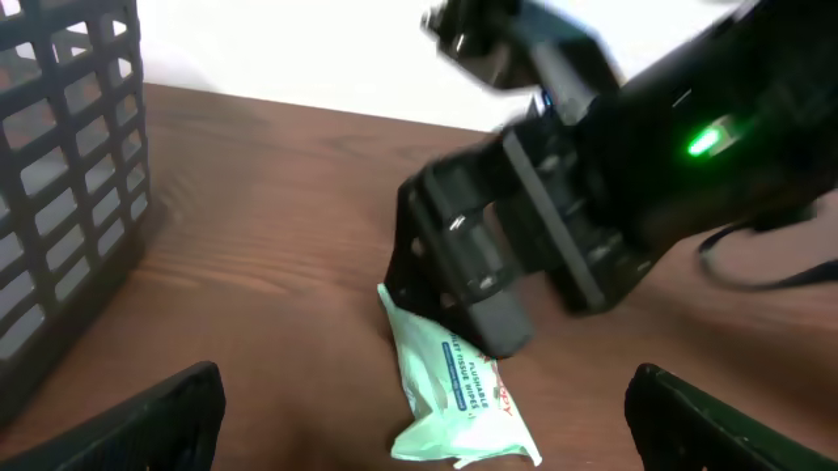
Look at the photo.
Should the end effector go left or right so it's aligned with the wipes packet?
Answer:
Confirmed: right.
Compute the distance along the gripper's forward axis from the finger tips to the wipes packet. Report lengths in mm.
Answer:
89 mm from the fingertips.
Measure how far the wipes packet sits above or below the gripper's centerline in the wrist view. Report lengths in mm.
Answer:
Shift 123 mm down to line up.
